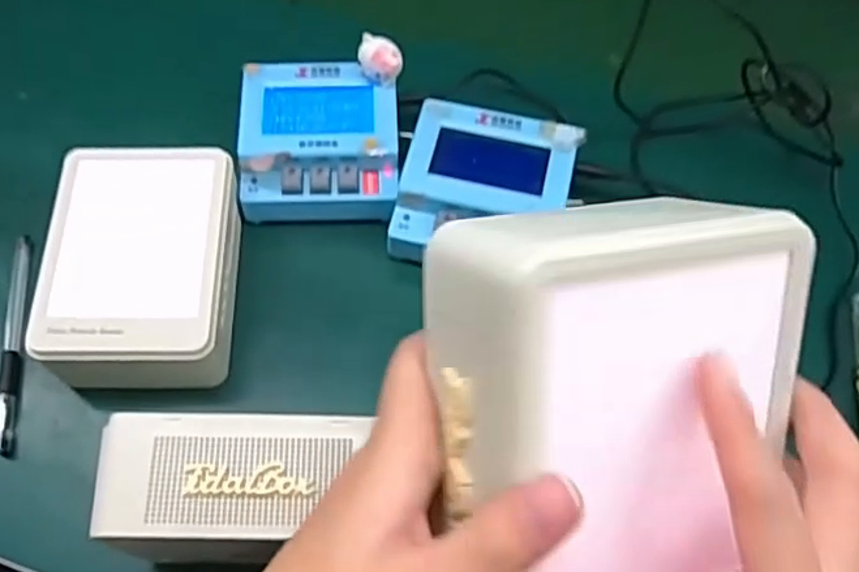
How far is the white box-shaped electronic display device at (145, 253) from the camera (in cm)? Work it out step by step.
Edge pixels: (132, 148), (132, 389)
Actual size ≈ 14.7 cm
Size in the image = 389 - 148 = 241 px
Focal length ≈ 750 px
Depth = focal length · actual size / size in the image = 750 · 14.7 / 241 = 45.7 cm
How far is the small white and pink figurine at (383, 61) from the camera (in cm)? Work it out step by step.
Edge pixels: (380, 35), (380, 84)
Actual size ≈ 3.1 cm
Size in the image = 84 - 35 = 49 px
Depth = focal length · actual size / size in the image = 750 · 3.1 / 49 = 47.4 cm
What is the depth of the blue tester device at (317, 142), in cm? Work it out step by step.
Edge pixels: (236, 144), (398, 144)
Actual size ≈ 10.6 cm
Size in the image = 398 - 236 = 162 px
Depth = focal length · actual size / size in the image = 750 · 10.6 / 162 = 49.1 cm
